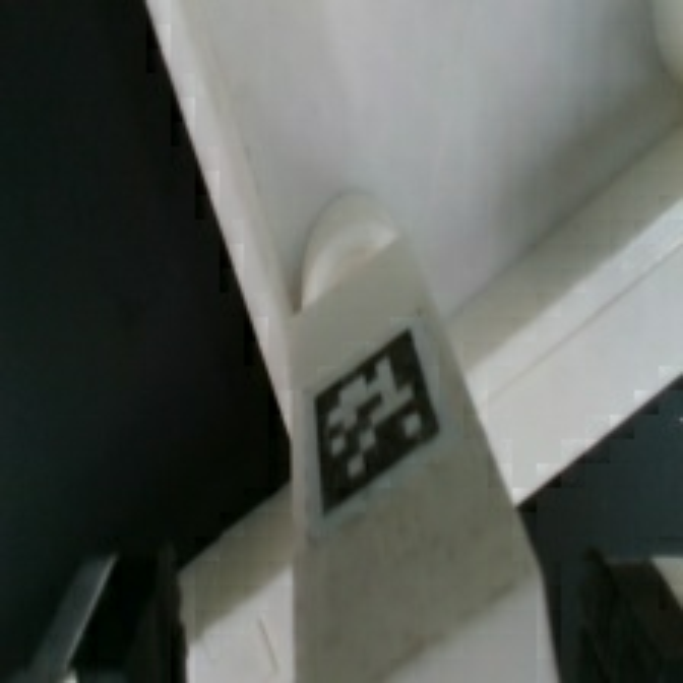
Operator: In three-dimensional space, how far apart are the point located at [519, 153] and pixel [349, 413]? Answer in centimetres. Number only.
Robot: 8.9
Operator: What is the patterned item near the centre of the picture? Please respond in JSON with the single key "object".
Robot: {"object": "black-and-white square fiducial marker"}
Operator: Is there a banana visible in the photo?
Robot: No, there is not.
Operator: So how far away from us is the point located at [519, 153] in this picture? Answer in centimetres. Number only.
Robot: 14.6
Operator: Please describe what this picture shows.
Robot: The picture is a slightly blurred close-up of a pale, tapered piece bearing a black-and-white square marker, positioned over a white structure with raised edges against a dark background.
